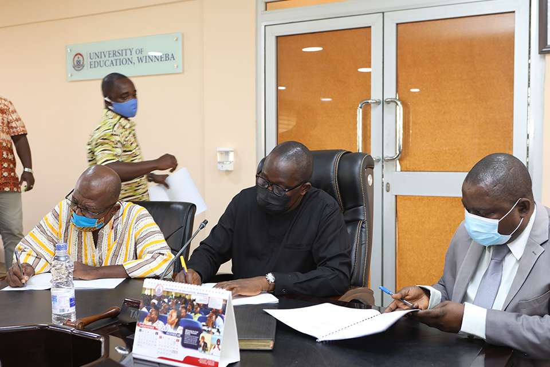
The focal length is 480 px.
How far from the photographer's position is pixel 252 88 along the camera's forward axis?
373 cm

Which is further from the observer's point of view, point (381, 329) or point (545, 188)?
point (545, 188)

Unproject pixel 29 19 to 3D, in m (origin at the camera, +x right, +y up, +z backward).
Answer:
(-2.37, 1.58, -4.59)

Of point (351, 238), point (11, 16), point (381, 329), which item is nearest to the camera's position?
point (381, 329)

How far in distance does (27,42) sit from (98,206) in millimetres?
3655

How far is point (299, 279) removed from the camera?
5.51ft

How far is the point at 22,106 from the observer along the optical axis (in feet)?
15.5

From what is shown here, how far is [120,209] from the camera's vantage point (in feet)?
6.27

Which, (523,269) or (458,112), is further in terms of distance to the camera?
(458,112)

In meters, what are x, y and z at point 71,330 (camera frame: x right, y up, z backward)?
(-0.46, -0.34, -1.09)

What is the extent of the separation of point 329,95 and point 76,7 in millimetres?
2553

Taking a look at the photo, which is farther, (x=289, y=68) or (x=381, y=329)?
(x=289, y=68)

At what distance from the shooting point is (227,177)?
384cm

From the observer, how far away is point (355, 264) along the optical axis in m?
2.00

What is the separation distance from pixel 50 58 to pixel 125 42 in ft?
2.99

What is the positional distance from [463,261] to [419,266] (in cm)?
204

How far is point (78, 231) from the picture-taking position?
190cm

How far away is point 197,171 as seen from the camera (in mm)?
4016

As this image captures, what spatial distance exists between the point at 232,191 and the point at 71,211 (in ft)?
6.50

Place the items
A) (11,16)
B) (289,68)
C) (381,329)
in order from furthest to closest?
(11,16)
(289,68)
(381,329)

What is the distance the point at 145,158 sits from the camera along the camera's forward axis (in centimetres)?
424

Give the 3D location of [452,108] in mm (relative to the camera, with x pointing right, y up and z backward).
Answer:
(1215, 514, -3252)

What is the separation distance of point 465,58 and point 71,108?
343cm
